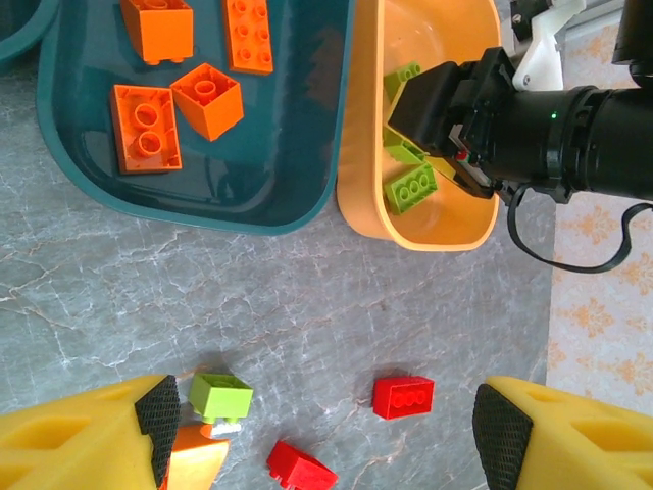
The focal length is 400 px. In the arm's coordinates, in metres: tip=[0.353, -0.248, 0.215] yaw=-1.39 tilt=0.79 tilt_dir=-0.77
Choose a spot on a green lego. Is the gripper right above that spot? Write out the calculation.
Green lego: pixel (221, 396)
Spot straight below the gripper: (125, 297)
Error right in the image ≈ 0.050 m
Error up in the image ≈ -0.067 m
Image right, in the arm's axes = (cos(yaw), sin(yaw)) = (cos(-1.39), sin(-1.39)) = (0.180, -0.984)
Image up, in the arm's axes = (-sin(yaw), cos(yaw)) = (0.984, 0.180)
Move = error right · image right + error up · image up = 0.050 · (0.180, -0.984) + (-0.067) · (0.984, 0.180) = (-0.057, -0.061) m
Goal = tip + move = (0.353, -0.248) + (-0.057, -0.061) = (0.296, -0.309) m
Length of the move = √((-0.057)² + (-0.061)²) = 0.083 m
Lined up (within 0.02 m)? 0.083 ≥ 0.02, so no
